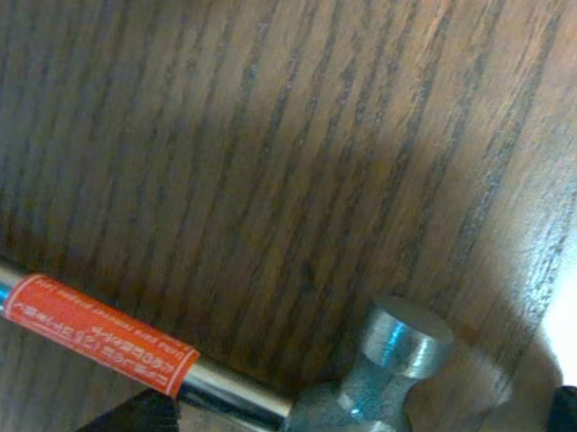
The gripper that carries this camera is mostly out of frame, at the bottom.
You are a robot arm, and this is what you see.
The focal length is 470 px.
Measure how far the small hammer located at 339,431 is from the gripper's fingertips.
0.011 meters.
